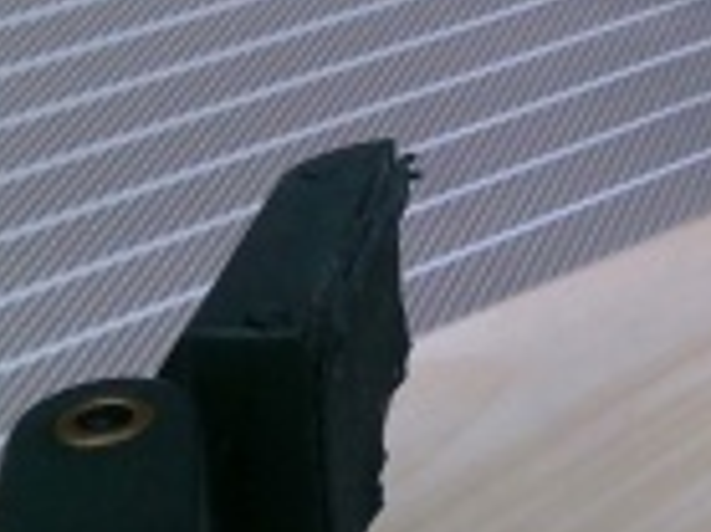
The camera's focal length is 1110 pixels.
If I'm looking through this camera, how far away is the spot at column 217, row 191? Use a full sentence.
Looking through the camera, the spot at column 217, row 191 is about 222 millimetres away.
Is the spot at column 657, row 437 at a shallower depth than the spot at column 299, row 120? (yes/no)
Yes
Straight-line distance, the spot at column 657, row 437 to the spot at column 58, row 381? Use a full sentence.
Measured point to point, the spot at column 657, row 437 and the spot at column 58, row 381 are 105 millimetres apart.
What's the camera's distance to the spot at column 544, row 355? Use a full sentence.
The depth of the spot at column 544, row 355 is 204 millimetres.
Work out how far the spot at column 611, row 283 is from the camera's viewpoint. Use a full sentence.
From the lens, the spot at column 611, row 283 is about 211 millimetres away.
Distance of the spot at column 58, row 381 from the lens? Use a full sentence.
The camera depth at the spot at column 58, row 381 is 205 millimetres.
